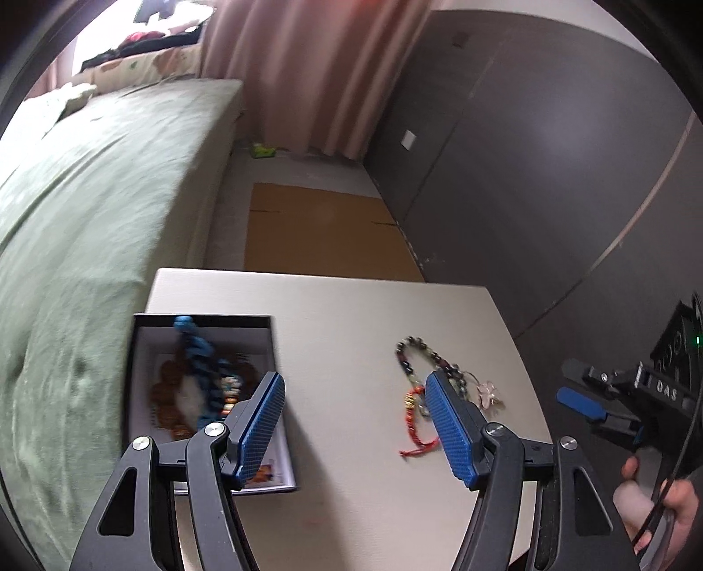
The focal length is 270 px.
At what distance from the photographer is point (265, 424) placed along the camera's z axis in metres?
0.086

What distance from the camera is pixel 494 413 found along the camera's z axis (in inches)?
9.98

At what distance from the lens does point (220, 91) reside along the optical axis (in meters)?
0.713

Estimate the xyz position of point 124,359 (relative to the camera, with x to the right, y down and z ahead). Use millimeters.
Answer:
(-200, 47, 169)

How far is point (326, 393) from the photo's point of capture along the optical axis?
21.7 cm

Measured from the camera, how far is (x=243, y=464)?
6.4cm

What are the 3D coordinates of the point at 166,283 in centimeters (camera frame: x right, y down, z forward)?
(-18.4, -2.1, 22.0)

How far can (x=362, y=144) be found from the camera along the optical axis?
1413 millimetres

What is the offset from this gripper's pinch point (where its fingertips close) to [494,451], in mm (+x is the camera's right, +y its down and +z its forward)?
(42, 8, -67)

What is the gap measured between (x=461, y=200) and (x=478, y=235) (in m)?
0.153

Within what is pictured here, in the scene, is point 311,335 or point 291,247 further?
point 291,247

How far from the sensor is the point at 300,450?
0.181 m

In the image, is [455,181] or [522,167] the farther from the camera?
[455,181]

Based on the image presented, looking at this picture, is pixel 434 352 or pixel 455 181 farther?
pixel 455 181

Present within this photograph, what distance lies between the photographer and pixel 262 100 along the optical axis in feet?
3.416

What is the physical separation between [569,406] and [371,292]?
245 millimetres

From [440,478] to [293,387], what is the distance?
0.155m

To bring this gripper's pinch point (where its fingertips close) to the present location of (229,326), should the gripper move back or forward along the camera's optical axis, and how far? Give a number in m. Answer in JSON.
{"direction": "forward", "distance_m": 0.040}

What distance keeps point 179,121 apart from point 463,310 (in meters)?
0.774

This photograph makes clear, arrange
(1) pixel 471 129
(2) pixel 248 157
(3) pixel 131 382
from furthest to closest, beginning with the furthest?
1. (2) pixel 248 157
2. (1) pixel 471 129
3. (3) pixel 131 382

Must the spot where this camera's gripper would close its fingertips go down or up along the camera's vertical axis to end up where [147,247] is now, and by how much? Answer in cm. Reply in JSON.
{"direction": "up", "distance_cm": 10.2}

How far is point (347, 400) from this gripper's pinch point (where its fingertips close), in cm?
10.0

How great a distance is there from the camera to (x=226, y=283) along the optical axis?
24.8 centimetres

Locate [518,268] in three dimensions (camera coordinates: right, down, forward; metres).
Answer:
(0.461, -0.104, 0.651)

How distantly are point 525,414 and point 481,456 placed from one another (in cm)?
27.4

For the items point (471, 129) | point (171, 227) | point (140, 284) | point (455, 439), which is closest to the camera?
point (455, 439)

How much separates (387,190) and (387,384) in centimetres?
127.5
